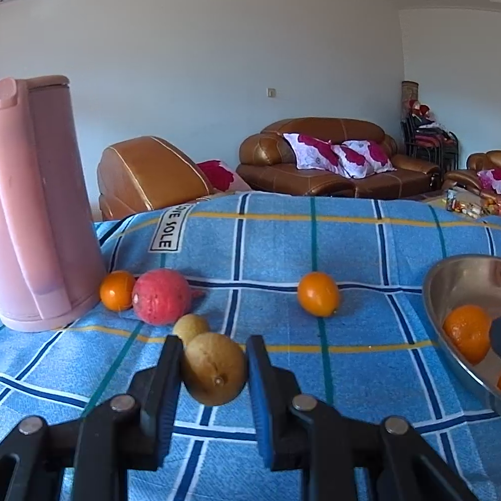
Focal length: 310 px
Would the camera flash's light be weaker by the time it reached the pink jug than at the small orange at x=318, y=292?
No

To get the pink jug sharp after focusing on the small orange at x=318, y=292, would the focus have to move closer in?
Yes

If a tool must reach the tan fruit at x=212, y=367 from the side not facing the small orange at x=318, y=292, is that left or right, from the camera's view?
Left

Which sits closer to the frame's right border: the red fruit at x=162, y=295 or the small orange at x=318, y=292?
The small orange

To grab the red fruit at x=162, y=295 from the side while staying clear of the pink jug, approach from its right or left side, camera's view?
Right

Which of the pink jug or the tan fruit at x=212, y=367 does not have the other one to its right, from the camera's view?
The tan fruit

